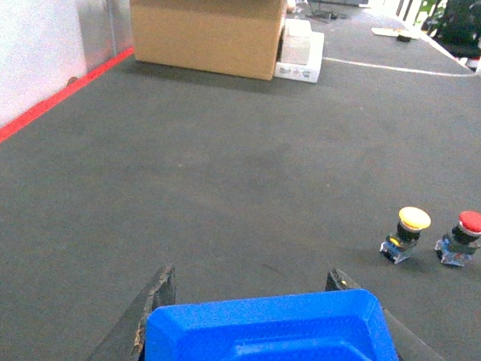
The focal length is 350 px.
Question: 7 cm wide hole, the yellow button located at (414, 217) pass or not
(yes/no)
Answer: yes

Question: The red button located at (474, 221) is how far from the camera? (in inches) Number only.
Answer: 18.1

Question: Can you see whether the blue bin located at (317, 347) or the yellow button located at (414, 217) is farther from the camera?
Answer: yellow button

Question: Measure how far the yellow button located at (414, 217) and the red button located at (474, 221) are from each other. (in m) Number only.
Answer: 0.083

